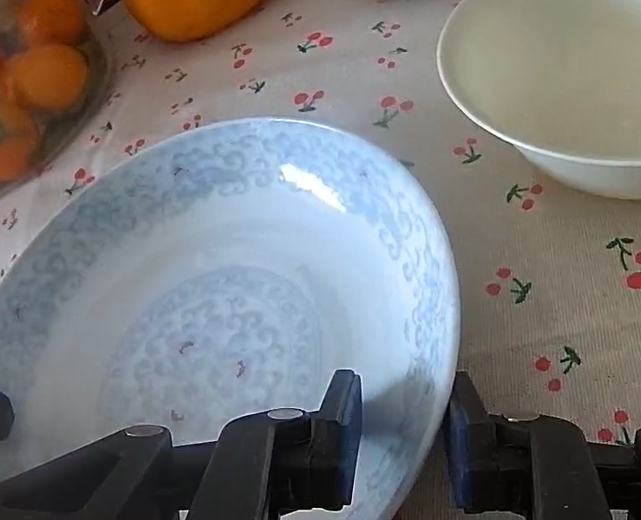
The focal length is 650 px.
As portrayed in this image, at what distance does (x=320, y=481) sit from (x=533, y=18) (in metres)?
0.18

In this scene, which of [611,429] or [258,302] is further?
[258,302]

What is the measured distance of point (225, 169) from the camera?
0.763 feet

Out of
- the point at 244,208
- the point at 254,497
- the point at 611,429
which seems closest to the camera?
the point at 254,497

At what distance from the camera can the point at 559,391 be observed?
6.21 inches

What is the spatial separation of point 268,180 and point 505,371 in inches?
4.22

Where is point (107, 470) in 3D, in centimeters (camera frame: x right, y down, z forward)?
(-3.0, 2.9, 8.4)

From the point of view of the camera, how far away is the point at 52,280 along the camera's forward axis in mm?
233

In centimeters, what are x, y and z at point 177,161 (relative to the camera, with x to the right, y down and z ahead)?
(-5.4, -3.6, 23.6)

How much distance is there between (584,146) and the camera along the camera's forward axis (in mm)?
201

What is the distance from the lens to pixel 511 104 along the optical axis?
0.20 m

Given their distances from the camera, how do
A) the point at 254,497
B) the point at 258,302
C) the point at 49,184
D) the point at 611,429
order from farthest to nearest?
the point at 49,184 > the point at 258,302 > the point at 611,429 > the point at 254,497

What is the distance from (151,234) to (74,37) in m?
0.16

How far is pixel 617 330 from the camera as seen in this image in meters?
0.16

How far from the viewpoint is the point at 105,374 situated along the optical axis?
214 mm

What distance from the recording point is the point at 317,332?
190 mm

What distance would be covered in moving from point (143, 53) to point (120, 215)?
15.5cm

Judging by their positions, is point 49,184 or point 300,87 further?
point 49,184

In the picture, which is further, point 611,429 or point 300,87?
point 300,87

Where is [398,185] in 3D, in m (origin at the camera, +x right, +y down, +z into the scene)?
(0.021, -0.020, 0.172)

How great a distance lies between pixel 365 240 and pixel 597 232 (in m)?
0.07

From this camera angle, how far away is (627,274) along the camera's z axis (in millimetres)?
169

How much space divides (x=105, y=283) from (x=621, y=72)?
20.7 cm
